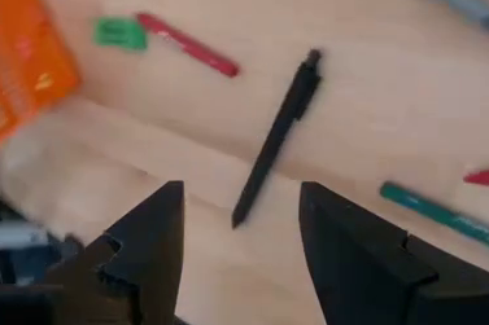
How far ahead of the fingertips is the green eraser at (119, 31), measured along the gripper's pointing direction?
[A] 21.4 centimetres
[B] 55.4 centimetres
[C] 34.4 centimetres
A
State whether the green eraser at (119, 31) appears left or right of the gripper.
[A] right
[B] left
B
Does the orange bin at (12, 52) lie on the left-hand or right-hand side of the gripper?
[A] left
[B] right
A
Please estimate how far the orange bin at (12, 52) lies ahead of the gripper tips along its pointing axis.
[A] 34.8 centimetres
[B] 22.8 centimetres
B
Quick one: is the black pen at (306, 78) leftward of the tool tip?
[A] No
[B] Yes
A
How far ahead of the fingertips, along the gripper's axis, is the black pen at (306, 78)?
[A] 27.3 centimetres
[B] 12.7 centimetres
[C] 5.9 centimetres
B
